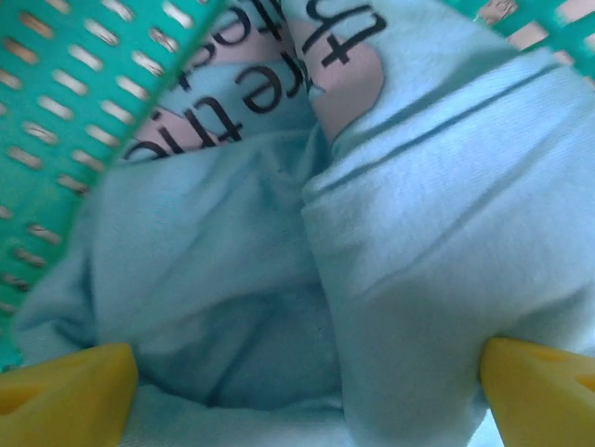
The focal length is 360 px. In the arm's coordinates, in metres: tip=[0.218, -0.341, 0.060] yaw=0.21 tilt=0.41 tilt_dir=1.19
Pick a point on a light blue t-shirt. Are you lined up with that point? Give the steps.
Light blue t-shirt: pixel (279, 279)
Spot straight below the gripper: (295, 333)
Gap right in the picture ≈ -0.005 m
Gap up in the picture ≈ 0.016 m
Picture right, in the arm's axes = (cos(yaw), sin(yaw)) = (cos(0.21), sin(0.21)) = (0.978, 0.208)
Picture up, in the arm's axes = (-sin(yaw), cos(yaw)) = (-0.208, 0.978)
Move = gap right × picture right + gap up × picture up = -0.005 × (0.978, 0.208) + 0.016 × (-0.208, 0.978) = (-0.008, 0.015) m
Target = tip + move = (0.218, -0.341) + (-0.008, 0.015) = (0.210, -0.326) m
Length of the move = √((-0.008)² + 0.015²) = 0.017 m
Lined up (within 0.02 m)? 0.017 < 0.02, so yes
